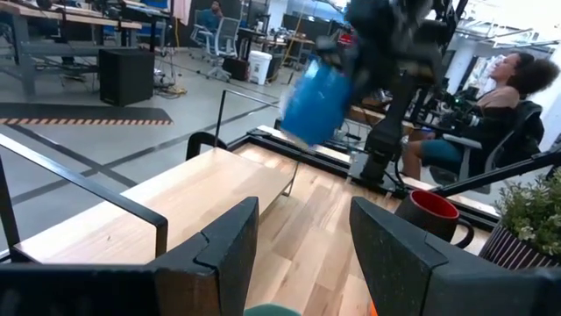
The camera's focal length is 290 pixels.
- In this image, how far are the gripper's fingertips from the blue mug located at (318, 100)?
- It measures 11.5 in.
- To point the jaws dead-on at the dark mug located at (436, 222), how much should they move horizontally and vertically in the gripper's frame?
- Go 9.6 in to the right and 7.8 in down.
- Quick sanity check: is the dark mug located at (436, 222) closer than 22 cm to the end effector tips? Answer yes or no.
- No.
